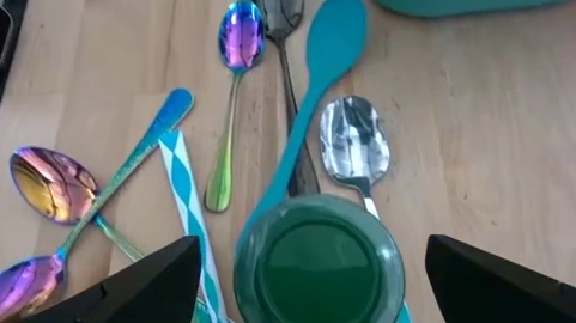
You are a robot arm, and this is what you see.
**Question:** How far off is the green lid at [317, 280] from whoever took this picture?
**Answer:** The green lid at [317, 280] sits about 9.8 centimeters away.

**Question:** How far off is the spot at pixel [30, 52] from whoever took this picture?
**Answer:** The spot at pixel [30, 52] sits about 26.7 centimeters away.

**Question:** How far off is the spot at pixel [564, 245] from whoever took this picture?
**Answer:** The spot at pixel [564, 245] sits about 20.1 centimeters away.

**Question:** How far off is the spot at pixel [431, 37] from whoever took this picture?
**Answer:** The spot at pixel [431, 37] sits about 25.5 centimeters away.

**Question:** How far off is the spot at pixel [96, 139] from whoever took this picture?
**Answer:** The spot at pixel [96, 139] sits about 23.9 centimeters away.

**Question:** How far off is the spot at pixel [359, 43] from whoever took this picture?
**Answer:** The spot at pixel [359, 43] sits about 24.5 centimeters away.

